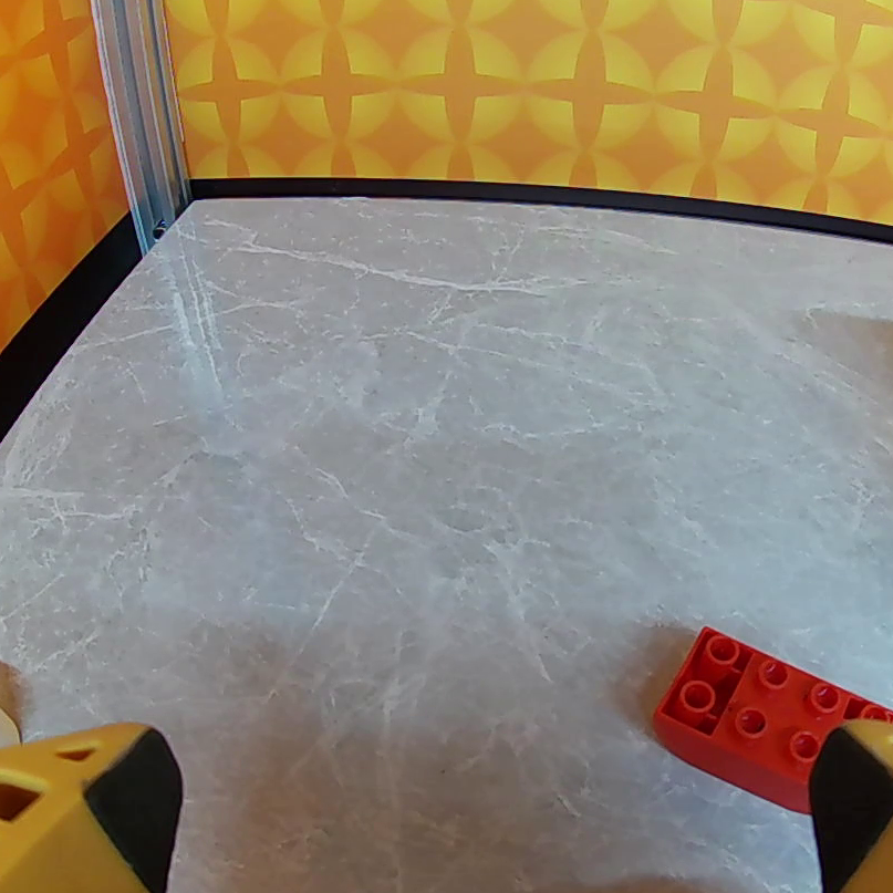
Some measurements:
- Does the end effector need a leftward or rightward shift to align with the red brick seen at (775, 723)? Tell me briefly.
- Right, I think.
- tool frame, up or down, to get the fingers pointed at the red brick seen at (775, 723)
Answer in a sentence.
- It's down in the gripper's frame.
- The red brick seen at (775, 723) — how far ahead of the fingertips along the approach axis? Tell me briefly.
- Around 4.6 centimeters to go.
